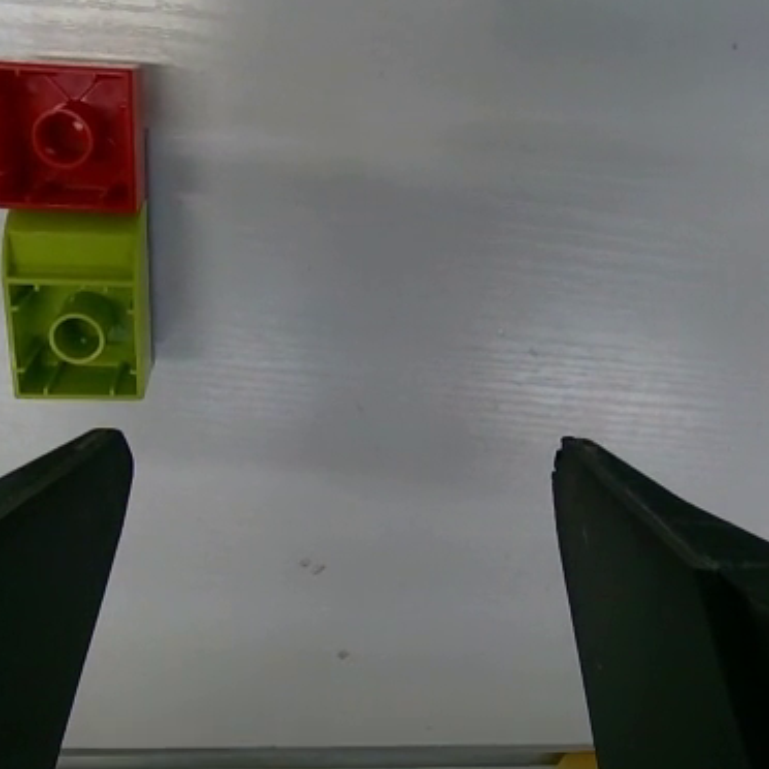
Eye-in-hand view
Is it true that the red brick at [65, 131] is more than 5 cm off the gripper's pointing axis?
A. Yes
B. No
A. Yes
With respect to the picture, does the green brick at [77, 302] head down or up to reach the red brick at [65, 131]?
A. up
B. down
A. up
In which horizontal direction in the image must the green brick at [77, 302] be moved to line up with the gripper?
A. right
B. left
A. right
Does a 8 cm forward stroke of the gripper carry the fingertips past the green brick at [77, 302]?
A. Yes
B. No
A. Yes
